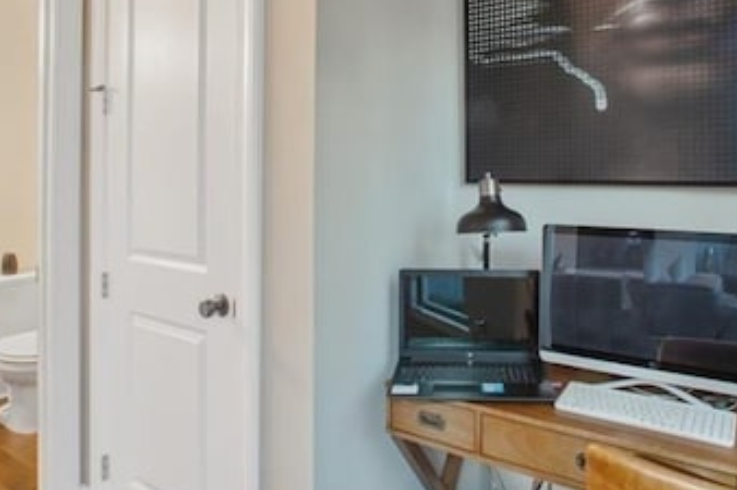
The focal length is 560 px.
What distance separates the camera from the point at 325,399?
5.04 feet

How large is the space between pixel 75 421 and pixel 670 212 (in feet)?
6.98

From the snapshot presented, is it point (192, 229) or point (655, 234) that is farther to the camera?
point (192, 229)

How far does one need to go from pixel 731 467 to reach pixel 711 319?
358 millimetres

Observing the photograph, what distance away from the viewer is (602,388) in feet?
4.62

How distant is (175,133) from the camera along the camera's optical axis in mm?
1738

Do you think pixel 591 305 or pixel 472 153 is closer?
pixel 591 305

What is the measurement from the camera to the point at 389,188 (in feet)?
5.51

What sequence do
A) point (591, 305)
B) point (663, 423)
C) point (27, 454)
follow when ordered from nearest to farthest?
point (663, 423) < point (591, 305) < point (27, 454)

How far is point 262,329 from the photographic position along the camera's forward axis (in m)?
1.59

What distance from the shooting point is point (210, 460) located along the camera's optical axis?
176 centimetres

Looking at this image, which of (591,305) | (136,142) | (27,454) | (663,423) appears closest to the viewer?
(663,423)

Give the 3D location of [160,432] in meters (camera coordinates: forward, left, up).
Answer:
(1.91, 0.63, -0.57)

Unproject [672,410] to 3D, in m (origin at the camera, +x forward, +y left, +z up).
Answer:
(1.28, -0.72, -0.39)

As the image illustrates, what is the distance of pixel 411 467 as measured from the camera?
1761mm

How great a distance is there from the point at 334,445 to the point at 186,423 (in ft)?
1.67

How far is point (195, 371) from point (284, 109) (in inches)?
32.6

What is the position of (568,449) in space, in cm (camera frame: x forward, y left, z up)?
(128, -46, -46)

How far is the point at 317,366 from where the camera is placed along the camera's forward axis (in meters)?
1.50

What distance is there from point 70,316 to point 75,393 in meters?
0.28

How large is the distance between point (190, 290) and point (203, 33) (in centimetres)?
76

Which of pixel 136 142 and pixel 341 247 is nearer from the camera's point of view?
pixel 341 247

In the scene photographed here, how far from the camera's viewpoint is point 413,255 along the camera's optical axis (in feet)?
5.95
